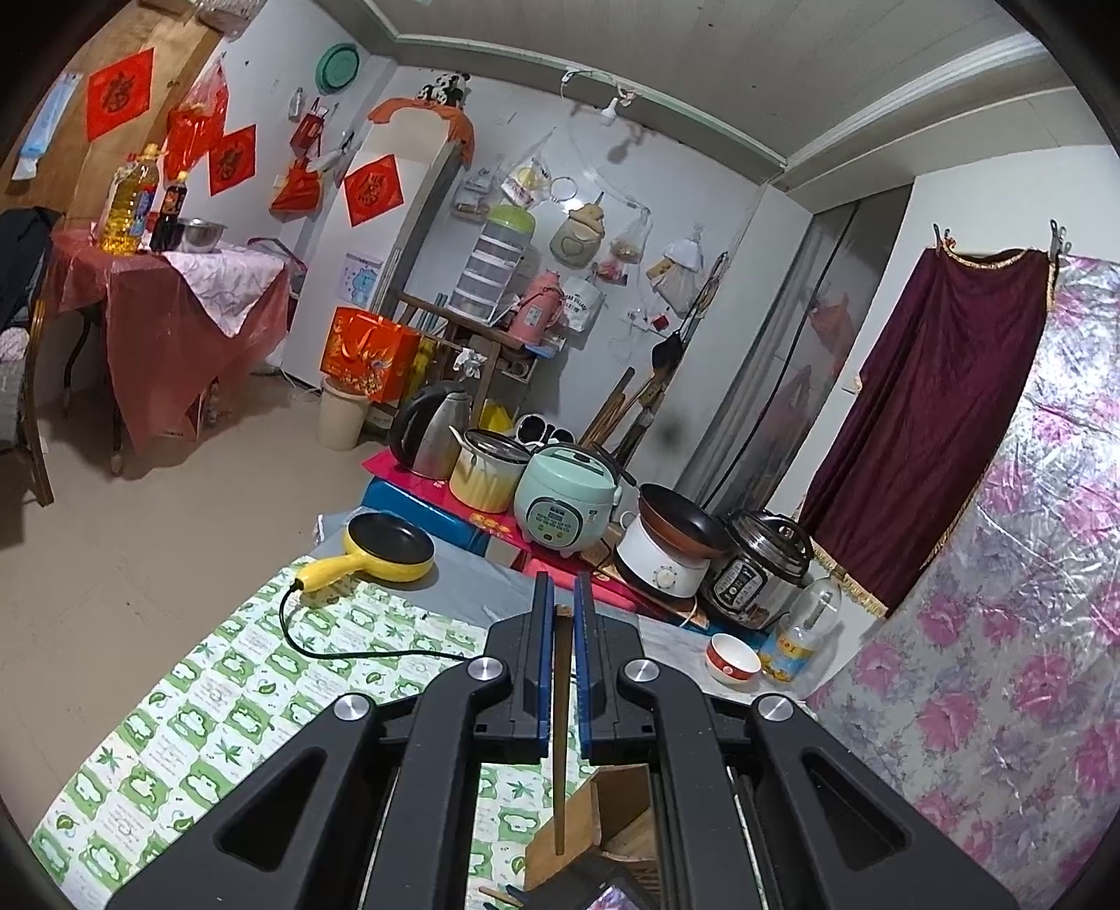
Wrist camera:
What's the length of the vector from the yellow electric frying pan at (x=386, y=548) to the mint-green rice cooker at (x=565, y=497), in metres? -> ~0.378 metres
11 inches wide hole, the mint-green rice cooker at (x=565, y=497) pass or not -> yes
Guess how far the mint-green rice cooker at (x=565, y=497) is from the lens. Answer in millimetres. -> ~869 millimetres
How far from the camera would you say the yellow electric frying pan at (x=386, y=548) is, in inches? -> ~24.7 inches
